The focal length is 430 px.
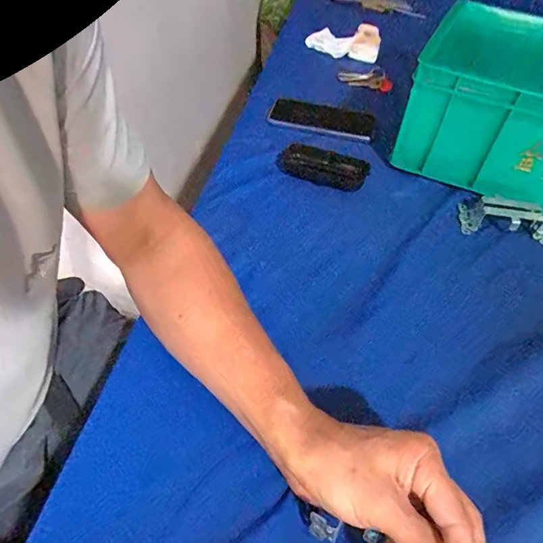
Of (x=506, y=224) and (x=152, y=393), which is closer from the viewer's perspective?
(x=152, y=393)

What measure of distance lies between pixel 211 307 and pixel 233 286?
34 mm

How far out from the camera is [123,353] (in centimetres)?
38.8

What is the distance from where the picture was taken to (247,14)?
160.8cm

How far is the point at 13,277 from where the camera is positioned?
278 millimetres

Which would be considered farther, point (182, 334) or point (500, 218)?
point (500, 218)

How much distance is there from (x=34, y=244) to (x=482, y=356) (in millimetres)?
502

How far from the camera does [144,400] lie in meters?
0.368

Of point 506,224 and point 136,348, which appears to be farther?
point 506,224

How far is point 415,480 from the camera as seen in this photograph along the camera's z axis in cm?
26.3

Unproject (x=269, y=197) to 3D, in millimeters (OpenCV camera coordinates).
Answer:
(-4, -114, 667)

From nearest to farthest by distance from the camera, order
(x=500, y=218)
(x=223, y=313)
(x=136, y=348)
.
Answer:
(x=223, y=313) < (x=136, y=348) < (x=500, y=218)

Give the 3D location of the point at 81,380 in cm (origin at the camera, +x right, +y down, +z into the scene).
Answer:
(-19.7, 11.3, 45.0)

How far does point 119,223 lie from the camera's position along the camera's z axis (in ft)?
1.189

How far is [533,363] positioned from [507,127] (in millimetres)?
286

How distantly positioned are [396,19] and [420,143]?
666 millimetres

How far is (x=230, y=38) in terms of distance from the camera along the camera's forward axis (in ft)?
5.230

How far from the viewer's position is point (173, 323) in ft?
1.185

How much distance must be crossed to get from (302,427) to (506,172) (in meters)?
0.457

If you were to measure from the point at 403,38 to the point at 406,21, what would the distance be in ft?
0.122

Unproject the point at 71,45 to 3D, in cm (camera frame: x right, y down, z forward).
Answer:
(-11.9, -13.5, 26.0)

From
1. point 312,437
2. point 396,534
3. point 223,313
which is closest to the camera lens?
point 396,534

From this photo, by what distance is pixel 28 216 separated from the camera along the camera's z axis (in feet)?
0.900
